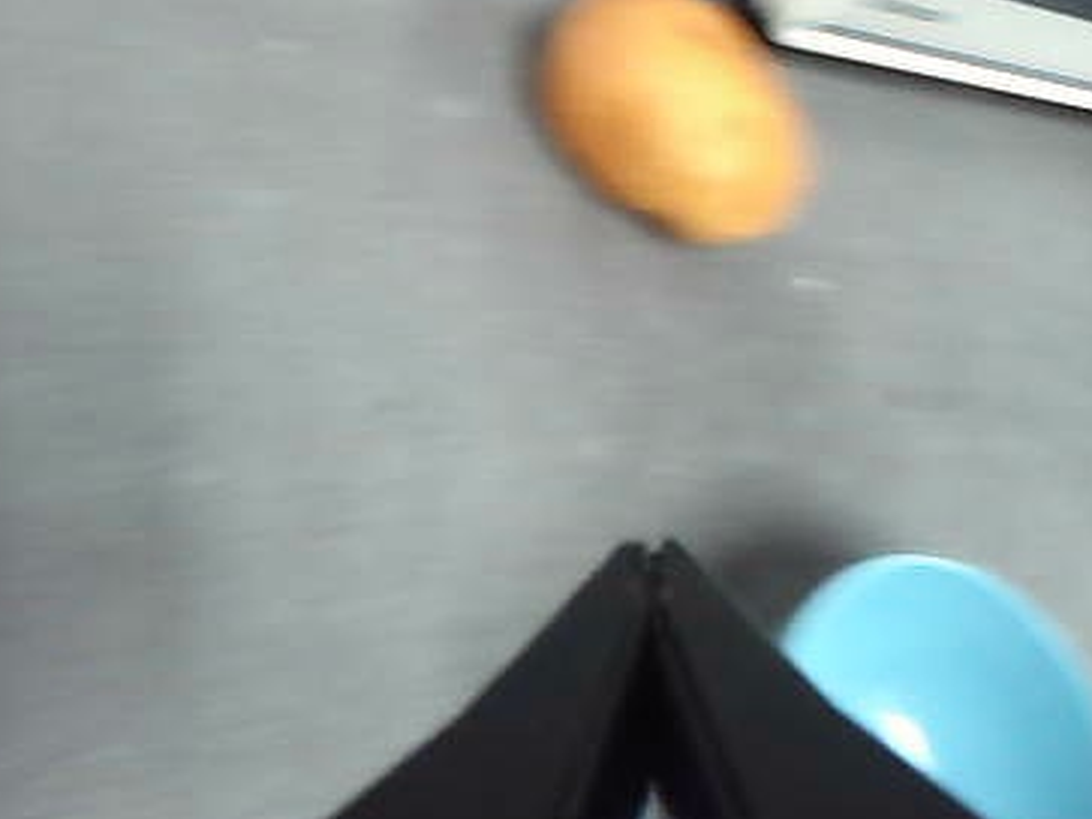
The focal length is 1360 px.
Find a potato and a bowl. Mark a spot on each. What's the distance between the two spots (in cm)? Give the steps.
Potato: pixel (675, 106), depth: about 41.4 cm
Bowl: pixel (973, 694), depth: about 39.5 cm
Difference across the image: about 19.3 cm
Depth difference = 41.4 - 39.5 = 1.9 cm
Straight-line distance = sqrt(difference across the image^2 + depth difference^2) = sqrt(19.3^2 + 1.9^2) = 19.4 cm
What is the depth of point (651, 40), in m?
0.419
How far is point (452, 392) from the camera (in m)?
0.382
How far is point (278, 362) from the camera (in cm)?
35.8
